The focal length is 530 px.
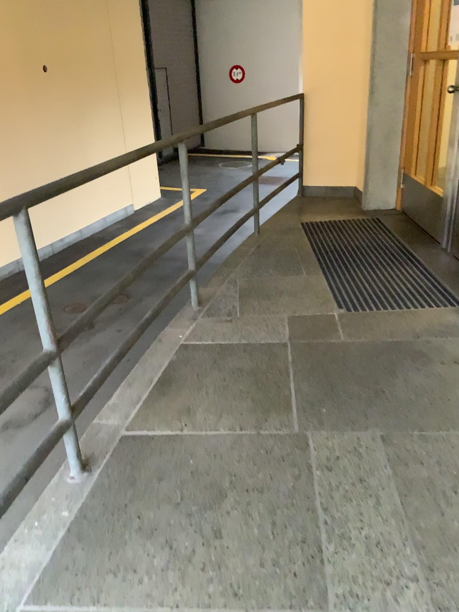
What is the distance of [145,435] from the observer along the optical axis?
6.37 feet

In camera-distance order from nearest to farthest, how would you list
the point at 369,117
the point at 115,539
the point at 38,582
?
the point at 38,582, the point at 115,539, the point at 369,117

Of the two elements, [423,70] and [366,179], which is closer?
[423,70]

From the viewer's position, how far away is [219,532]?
1517mm

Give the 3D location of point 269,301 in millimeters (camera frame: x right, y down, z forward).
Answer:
(225, -25, 2959)

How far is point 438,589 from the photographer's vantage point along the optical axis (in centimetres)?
133

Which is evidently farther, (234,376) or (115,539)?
(234,376)

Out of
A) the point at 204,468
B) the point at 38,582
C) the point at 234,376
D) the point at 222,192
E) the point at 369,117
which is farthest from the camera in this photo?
the point at 369,117

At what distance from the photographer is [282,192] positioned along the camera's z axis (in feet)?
14.9

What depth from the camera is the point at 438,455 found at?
69.3 inches

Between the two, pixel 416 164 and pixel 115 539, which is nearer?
pixel 115 539

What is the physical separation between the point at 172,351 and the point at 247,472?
2.97 ft

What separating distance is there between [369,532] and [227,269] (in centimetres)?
220

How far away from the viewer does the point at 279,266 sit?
3462mm

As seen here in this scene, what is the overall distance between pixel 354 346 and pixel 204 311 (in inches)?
33.4

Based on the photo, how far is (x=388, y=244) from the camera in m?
3.75

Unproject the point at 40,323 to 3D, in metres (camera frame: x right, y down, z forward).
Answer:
(-0.57, 0.05, 1.59)

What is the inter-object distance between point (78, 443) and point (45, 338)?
1.58ft

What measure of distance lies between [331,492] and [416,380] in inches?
29.6

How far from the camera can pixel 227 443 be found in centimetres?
188

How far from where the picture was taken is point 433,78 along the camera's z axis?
3651 mm

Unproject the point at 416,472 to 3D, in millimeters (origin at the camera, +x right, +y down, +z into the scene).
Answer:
(595, 532, 1691)

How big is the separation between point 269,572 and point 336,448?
21.5 inches
